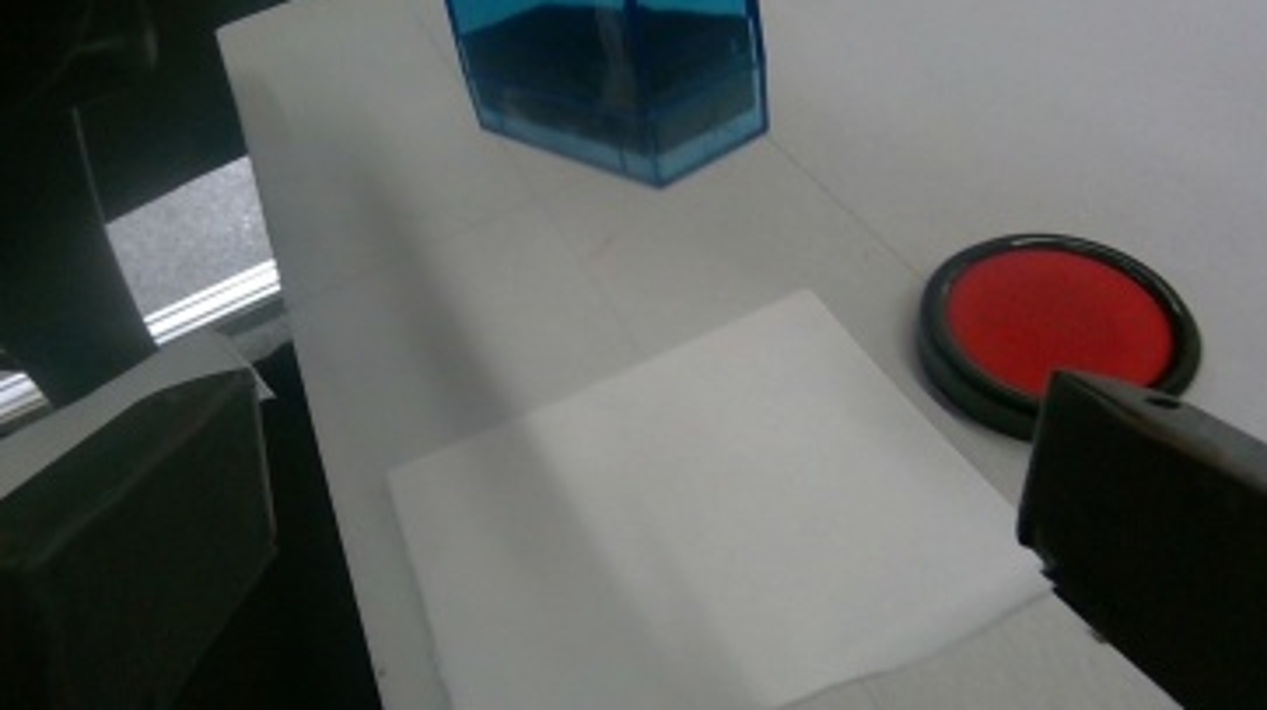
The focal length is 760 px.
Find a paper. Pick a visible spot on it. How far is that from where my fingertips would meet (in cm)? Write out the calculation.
Where the fingertips would meet: pixel (632, 392), depth ≈ 11.2 cm
Paper: pixel (708, 543), depth ≈ 20.4 cm
Ahead = object depth − fingertip depth = 20.4 − 11.2 = 9.2 cm
Right of the fingertips ≈ 2.8 cm
Down from the fingertips ≈ 4.6 cm
Distance = √(ahead² + right² + down²) = √(9.2² + 2.8² + 4.6²) = 10.7 cm
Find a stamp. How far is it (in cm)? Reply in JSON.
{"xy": [1062, 320], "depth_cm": 21.2}
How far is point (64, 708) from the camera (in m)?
0.051
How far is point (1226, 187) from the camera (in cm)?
24.4
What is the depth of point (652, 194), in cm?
29.1
